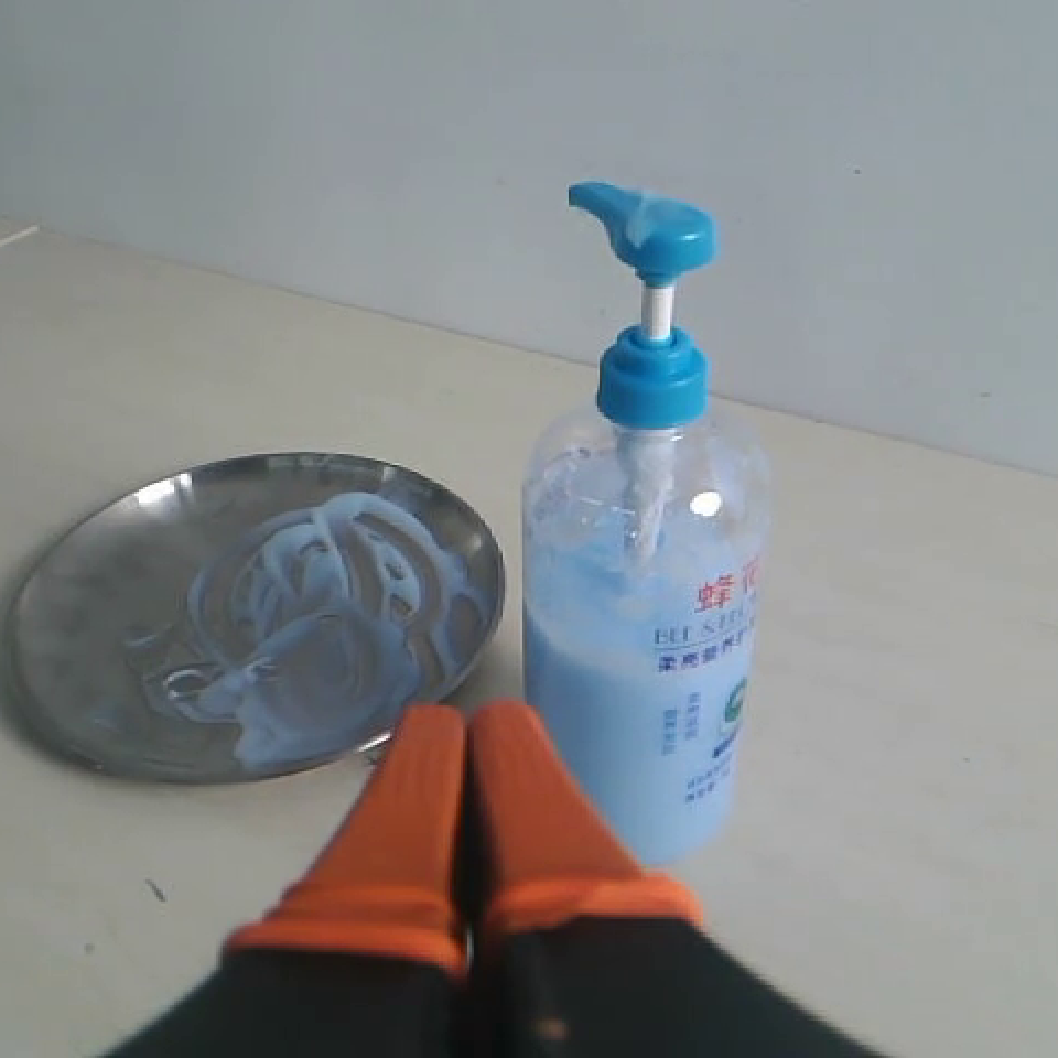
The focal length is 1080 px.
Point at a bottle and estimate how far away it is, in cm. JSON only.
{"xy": [644, 512], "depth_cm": 36.4}
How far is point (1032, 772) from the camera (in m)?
0.481
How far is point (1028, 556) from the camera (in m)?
0.600
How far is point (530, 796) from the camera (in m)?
0.094
